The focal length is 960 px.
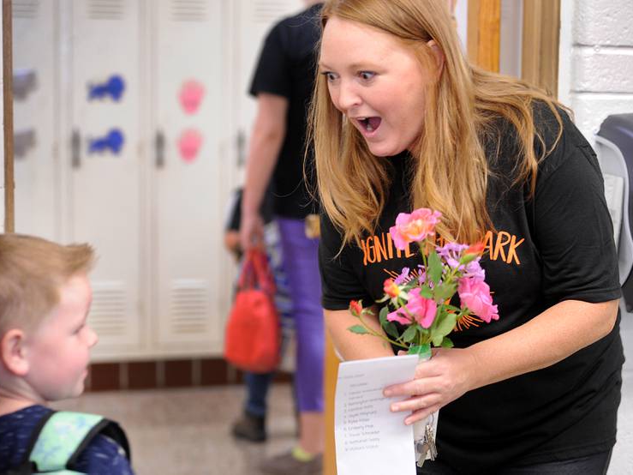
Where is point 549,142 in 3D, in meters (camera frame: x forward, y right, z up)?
(1.54, 0.37, 0.15)

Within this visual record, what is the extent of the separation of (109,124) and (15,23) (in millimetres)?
2675

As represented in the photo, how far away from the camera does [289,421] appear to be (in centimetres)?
445

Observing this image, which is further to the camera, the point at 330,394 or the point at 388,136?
the point at 330,394

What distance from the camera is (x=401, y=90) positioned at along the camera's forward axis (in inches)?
61.7

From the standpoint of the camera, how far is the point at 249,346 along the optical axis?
370 centimetres

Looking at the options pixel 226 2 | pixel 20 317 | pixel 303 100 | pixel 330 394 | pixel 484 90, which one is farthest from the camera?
pixel 226 2

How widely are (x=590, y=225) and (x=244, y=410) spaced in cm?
291

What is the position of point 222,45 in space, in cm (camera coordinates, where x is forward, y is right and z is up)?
(465, -46, 93)

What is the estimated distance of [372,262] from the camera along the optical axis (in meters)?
1.68

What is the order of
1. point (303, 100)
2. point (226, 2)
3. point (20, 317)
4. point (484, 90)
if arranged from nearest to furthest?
point (20, 317) → point (484, 90) → point (303, 100) → point (226, 2)

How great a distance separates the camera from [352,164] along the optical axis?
67.9 inches

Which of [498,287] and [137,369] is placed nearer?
[498,287]

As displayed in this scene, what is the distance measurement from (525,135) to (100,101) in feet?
11.0

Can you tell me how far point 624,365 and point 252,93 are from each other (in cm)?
176

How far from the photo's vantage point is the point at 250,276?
3719 mm

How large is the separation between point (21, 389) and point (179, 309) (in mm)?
3407

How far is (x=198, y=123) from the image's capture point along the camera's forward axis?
4.69 metres

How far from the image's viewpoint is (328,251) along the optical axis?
1760mm

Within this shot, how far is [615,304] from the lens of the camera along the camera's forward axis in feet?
5.10

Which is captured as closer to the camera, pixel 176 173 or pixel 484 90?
pixel 484 90

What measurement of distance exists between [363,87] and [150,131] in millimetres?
3210

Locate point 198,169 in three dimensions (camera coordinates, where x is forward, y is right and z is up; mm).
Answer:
(4728, -580, 334)
